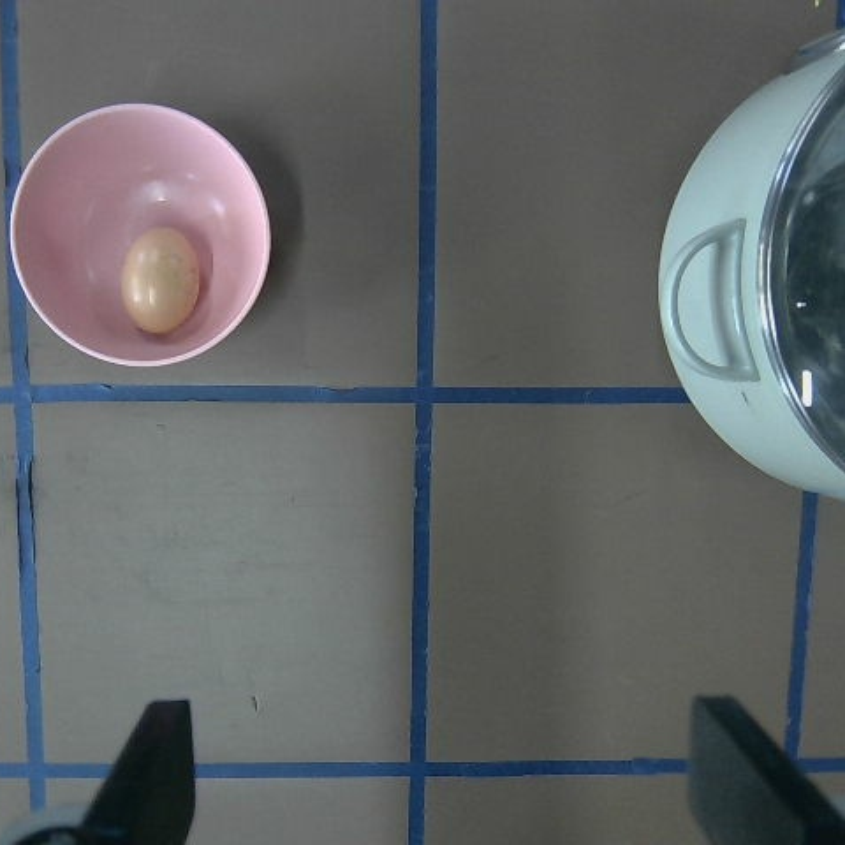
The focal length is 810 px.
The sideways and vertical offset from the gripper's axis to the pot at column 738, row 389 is 6.1 in to the right and 2.0 in up.
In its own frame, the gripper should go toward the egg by 5.1 in to the left and 4.2 in up.
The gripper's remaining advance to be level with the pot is 8.7 in.
